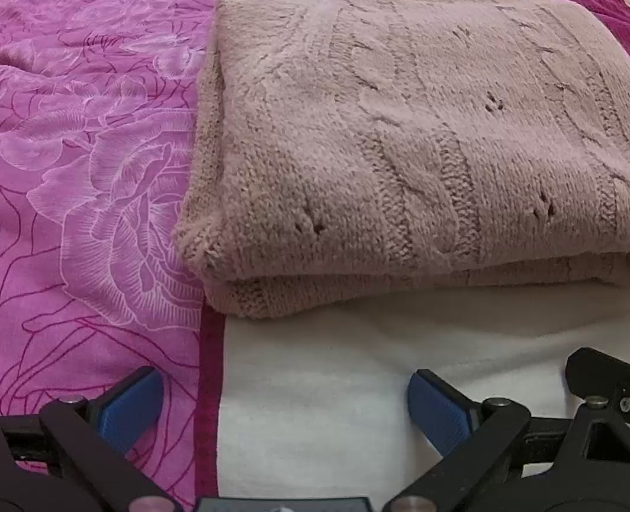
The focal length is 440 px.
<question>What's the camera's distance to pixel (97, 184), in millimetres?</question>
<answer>Around 179 millimetres.</answer>
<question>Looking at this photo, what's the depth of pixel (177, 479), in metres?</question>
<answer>Around 0.126 metres.</answer>
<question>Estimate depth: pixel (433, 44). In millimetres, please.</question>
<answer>Depth: 165 millimetres.</answer>
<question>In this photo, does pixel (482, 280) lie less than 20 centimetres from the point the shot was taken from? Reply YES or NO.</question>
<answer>YES.</answer>
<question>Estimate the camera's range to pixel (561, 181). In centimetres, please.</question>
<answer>Approximately 12.7 centimetres.</answer>
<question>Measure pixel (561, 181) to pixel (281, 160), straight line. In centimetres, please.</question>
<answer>Close to 8.9 centimetres.</answer>
